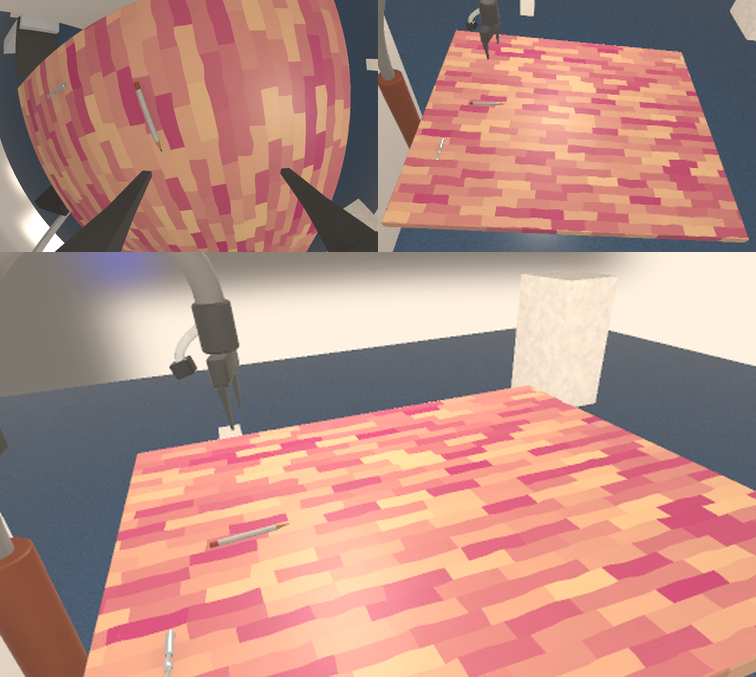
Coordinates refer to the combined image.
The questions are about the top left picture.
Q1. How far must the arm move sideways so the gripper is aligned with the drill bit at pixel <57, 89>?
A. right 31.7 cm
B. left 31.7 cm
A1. B

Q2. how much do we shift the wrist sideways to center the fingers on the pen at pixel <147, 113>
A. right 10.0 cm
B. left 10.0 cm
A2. B

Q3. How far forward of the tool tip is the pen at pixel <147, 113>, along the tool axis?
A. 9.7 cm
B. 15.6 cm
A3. B

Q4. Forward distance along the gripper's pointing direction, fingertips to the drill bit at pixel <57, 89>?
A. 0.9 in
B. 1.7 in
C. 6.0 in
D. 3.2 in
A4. C

